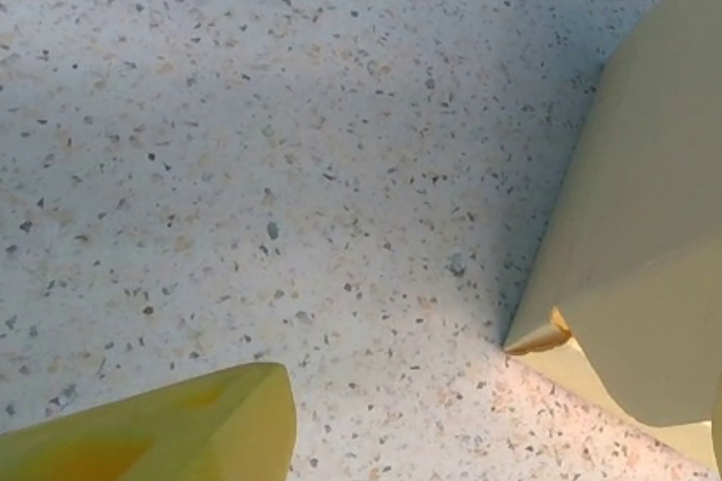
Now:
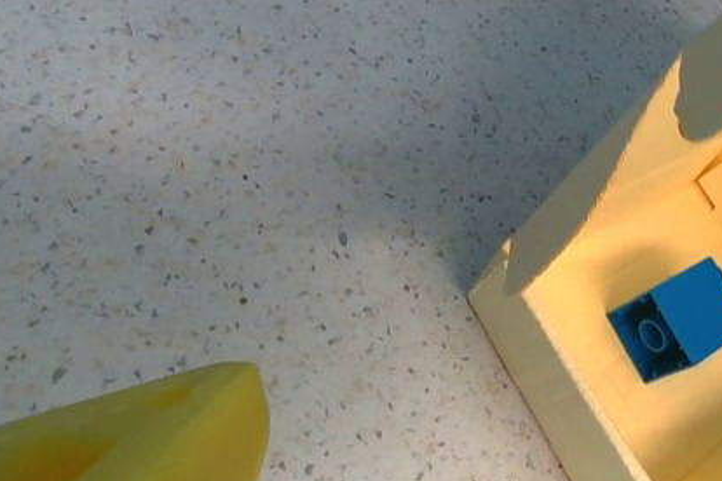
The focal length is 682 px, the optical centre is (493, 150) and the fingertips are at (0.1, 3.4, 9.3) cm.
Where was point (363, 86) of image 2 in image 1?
[302, 44]
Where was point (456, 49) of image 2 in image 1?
[408, 2]
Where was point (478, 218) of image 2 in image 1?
[432, 202]
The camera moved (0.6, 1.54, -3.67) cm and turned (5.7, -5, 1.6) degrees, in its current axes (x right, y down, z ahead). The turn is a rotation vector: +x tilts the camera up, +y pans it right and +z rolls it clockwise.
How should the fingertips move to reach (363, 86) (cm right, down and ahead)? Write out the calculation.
Same point in image 1: (302, 44)
Lens distortion: small
Corrected for the turn = (302, 44) rotated by (-5.7, 5, -1.6) degrees = (365, 118)
Shift in y = 118 - 86 = 32 px
Pixels from centre = 118 - 150 = -32 px
Depth = (focal length * move down - pixels from centre * move ahead) / shift = (682 * 1.54 - (-32) * (-3.67)) / 32 = (1050.28 - 117.44) / 32 = 932.84 / 32 = 29.2 cm
Right of the camera = (x - centre x) * depth / focal length = (363 - 493) * 29.2 / 682 = -5.6 cm
Down from the camera = (y - centre y) * depth / focal length = (86 - 150) * 29.2 / 682 = -2.7 cm
From the fingertips = (right, down, depth) - fingertips = (-5.6, -2.7, 29.2) - (0.1, 3.4, 9.3) = (-5.7, -6.1, 19.9) cm
Between the fingers? no
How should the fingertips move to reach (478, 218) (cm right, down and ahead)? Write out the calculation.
Same point in image 1: (432, 202)
Lens distortion: small
Corrected for the turn = (432, 202) rotated by (-5.7, 5, -1.6) degrees = (494, 272)
Shift in y = 272 - 218 = 54 px
Pixels from centre = 272 - 150 = 122 px
Depth = (focal length * move down - pixels from centre * move ahead) / shift = (682 * 1.54 - 122 * (-3.67)) / 54 = (1050.28 - (-447.74)) / 54 = 1498.02 / 54 = 27.7 cm
Right of the camera = (x - centre x) * depth / focal length = (478 - 493) * 27.7 / 682 = -0.6 cm
Down from the camera = (y - centre y) * depth / focal length = (218 - 150) * 27.7 / 682 = 2.8 cm
From the fingertips = (right, down, depth) - fingertips = (-0.6, 2.8, 27.7) - (0.1, 3.4, 9.3) = (-0.7, -0.6, 18.4) cm
Between the fingers? no
